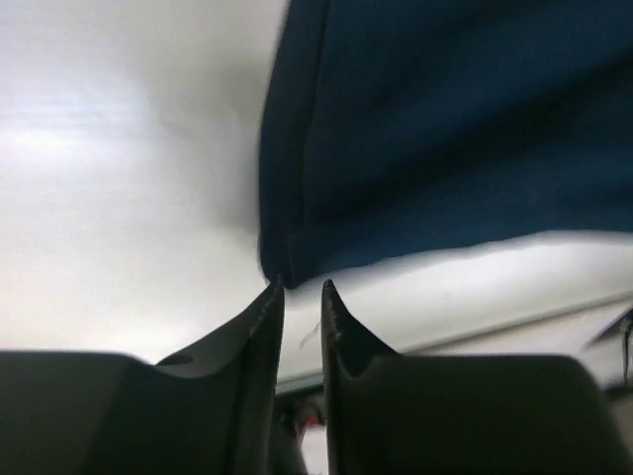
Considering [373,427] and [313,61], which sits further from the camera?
[313,61]

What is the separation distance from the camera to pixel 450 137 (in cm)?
19.2

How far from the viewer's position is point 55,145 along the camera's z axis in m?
0.146

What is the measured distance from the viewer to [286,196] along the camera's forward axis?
191mm

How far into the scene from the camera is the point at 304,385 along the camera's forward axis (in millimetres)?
369

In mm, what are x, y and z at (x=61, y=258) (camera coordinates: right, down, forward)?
(-121, 8, 183)

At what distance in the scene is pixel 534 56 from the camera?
0.567 feet

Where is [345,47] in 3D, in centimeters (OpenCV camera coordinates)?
(1.1, -7.5, 15.0)

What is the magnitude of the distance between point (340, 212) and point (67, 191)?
123 mm

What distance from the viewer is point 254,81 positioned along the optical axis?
0.506ft

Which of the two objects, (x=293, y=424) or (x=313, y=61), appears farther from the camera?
(x=293, y=424)

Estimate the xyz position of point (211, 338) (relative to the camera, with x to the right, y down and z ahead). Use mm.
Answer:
(-24, 23, 89)

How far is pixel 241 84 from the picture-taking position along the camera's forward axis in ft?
0.504

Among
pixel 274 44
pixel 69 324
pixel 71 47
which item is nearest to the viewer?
pixel 71 47

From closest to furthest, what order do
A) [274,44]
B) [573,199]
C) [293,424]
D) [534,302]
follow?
[274,44] → [573,199] → [293,424] → [534,302]

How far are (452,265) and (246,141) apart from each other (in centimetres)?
20.4

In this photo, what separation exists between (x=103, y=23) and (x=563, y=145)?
0.718 ft

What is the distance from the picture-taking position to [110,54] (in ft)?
0.432

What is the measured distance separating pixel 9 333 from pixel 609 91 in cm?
33.8

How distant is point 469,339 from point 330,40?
0.362 meters

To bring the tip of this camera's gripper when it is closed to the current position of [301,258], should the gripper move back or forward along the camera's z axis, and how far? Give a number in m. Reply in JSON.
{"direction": "forward", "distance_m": 0.053}

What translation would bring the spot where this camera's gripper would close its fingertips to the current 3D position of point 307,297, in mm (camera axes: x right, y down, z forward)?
(-1, 23, 124)

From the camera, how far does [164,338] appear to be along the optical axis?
252 mm

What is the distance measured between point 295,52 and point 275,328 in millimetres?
105

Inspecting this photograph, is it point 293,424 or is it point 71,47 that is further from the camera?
point 293,424

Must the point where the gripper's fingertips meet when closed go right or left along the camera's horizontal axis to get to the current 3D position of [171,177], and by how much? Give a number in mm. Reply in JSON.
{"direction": "left", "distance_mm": 58}

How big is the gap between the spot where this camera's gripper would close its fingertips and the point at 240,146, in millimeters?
69
